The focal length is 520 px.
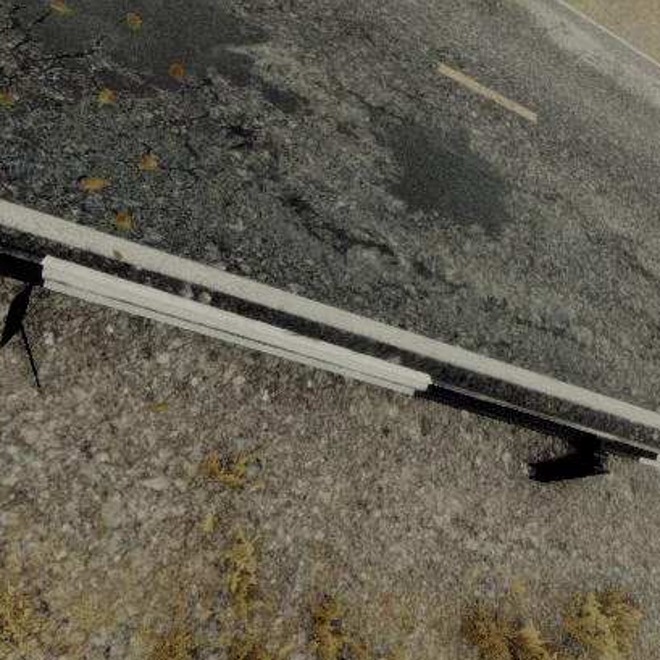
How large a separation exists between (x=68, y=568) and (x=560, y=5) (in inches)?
398

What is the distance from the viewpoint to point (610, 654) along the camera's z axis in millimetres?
4047

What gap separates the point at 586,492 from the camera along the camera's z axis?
495cm

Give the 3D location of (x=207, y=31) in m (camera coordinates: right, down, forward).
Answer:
(-1.15, -2.84, 4.77)

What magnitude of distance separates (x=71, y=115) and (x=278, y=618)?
394cm

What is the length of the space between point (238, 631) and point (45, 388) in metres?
1.99

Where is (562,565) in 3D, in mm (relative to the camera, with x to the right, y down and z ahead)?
(2057, 2049, 4582)

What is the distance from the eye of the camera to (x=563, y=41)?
7.58 metres

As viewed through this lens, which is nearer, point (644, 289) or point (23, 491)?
point (23, 491)

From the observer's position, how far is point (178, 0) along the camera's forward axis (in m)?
4.76

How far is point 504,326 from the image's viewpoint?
16.5ft

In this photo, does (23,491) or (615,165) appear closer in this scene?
(23,491)

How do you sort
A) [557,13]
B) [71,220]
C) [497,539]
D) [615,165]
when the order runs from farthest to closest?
[557,13] > [615,165] > [497,539] > [71,220]

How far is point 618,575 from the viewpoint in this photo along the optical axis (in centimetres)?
477

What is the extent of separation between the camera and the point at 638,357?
563 cm

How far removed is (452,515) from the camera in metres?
4.35

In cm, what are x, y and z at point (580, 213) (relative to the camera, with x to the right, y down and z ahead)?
(311, -145, 604)

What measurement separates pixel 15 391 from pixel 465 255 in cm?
390

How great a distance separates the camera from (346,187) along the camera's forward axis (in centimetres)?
481

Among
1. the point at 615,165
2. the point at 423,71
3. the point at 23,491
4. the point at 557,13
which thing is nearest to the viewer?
the point at 23,491

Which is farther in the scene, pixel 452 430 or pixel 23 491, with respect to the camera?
pixel 452 430

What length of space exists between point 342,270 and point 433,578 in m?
2.56

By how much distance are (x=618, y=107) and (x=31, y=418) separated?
8.50 m
